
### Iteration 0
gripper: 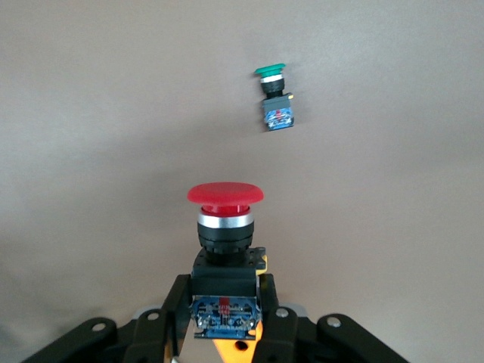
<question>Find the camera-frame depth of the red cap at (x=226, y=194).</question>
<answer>~0.145 metres.</answer>
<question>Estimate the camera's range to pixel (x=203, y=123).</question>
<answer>~0.404 metres.</answer>
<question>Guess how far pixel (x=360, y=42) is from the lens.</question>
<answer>~0.359 metres.</answer>

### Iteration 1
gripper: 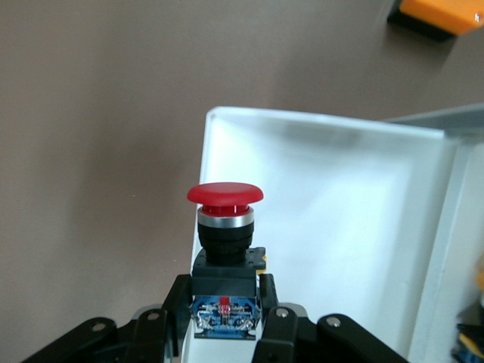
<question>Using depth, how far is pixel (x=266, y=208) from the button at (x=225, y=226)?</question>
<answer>~0.119 metres.</answer>

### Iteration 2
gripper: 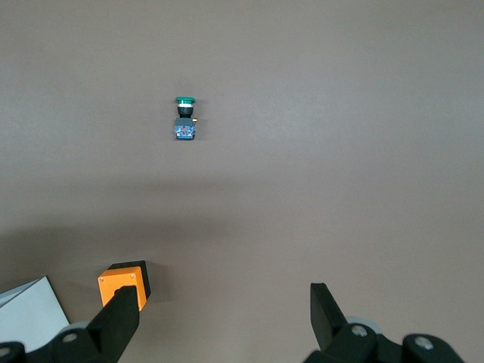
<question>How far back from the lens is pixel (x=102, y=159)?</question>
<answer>~0.583 metres.</answer>
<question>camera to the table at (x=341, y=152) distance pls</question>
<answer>~0.587 metres.</answer>
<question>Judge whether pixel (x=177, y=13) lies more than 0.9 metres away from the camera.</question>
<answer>No.</answer>
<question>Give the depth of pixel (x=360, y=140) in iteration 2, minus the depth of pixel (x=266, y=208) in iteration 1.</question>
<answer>0.325 metres.</answer>
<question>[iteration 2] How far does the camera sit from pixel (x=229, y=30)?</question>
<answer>~0.552 metres.</answer>
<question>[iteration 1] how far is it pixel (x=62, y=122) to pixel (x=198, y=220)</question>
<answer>~0.347 metres.</answer>
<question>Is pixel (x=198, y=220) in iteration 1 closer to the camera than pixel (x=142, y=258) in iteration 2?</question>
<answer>Yes.</answer>
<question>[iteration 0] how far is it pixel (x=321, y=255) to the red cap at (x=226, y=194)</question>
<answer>~0.346 metres.</answer>
